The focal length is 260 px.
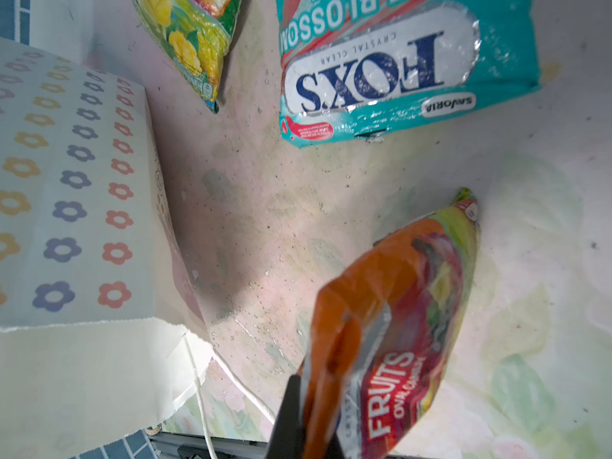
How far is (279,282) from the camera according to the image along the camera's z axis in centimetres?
24.6

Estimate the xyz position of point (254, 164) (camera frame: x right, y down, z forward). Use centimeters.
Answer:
(-4.6, -5.2, 22.8)

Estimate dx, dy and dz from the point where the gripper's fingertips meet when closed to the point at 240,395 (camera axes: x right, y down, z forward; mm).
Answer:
(-86, 156, 246)

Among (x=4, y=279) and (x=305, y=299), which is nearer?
(x=4, y=279)

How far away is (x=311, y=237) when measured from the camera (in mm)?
213

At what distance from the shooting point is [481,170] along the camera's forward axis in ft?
0.463

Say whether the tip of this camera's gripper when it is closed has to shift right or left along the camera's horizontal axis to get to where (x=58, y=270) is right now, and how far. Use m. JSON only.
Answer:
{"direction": "left", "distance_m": 0.116}

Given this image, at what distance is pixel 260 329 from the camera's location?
28.0cm

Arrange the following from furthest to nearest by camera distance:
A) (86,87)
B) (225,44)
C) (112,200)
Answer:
(86,87) → (225,44) → (112,200)

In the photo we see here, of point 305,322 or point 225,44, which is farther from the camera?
point 305,322

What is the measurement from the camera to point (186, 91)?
25.5 cm

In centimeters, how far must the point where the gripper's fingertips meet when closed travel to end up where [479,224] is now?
12.6

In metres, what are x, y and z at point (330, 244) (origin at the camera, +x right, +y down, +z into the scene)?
(0.019, 0.012, 0.204)

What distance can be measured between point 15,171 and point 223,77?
0.153 m

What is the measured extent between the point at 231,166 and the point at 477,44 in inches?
7.70

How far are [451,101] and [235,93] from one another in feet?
0.547

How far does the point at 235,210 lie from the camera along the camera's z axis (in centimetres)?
25.7

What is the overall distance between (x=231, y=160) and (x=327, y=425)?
221mm

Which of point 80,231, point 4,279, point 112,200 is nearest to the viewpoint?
point 4,279

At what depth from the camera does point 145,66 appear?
0.922 feet

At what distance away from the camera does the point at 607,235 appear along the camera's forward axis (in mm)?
121

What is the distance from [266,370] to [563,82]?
1.035ft

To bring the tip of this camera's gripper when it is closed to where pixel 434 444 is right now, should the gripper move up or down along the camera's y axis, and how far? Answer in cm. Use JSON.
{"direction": "down", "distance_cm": 10.0}

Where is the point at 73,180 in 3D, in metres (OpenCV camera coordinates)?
(-0.143, -0.028, 0.156)

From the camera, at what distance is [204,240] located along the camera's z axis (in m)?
0.299

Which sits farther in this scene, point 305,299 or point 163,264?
point 305,299

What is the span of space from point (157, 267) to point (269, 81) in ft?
0.486
